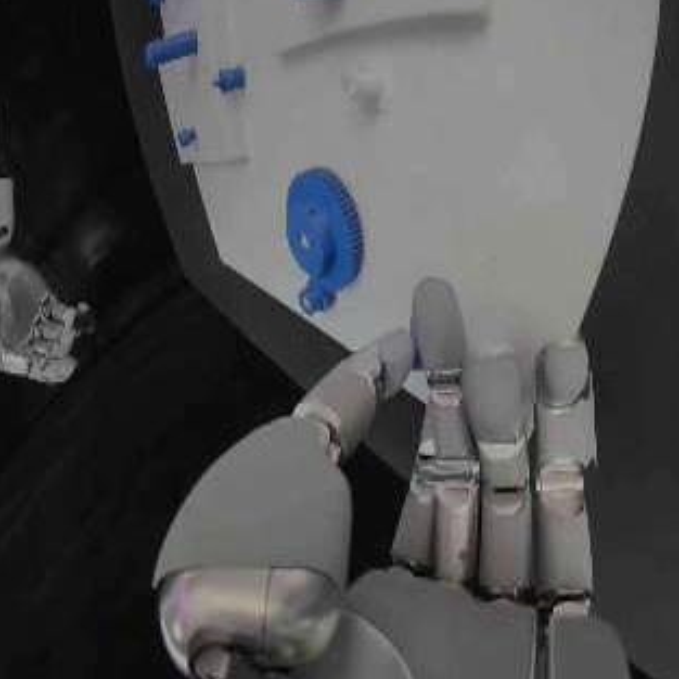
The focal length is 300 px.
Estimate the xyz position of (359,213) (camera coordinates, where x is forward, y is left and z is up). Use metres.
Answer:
(0.168, -0.010, 0.058)

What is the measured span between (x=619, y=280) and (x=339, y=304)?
17.9 centimetres

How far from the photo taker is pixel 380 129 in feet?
0.433

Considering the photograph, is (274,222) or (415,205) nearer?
(415,205)

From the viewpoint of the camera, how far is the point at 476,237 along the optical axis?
123mm

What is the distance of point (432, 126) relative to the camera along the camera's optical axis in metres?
0.113

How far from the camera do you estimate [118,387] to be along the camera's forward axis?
2.978ft

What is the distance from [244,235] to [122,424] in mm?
854

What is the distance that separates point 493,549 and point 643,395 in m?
0.095

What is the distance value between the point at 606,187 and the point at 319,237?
0.456 ft

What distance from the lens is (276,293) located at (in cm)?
30.7

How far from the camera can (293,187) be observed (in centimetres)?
18.0

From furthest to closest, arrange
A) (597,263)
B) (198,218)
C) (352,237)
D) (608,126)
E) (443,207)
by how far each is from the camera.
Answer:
1. (198,218)
2. (352,237)
3. (443,207)
4. (597,263)
5. (608,126)

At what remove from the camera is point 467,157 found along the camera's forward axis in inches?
4.28

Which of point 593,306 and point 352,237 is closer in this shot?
point 593,306

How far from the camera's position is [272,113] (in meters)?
0.181

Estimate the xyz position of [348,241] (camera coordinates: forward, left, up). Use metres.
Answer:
(0.167, -0.004, 0.044)
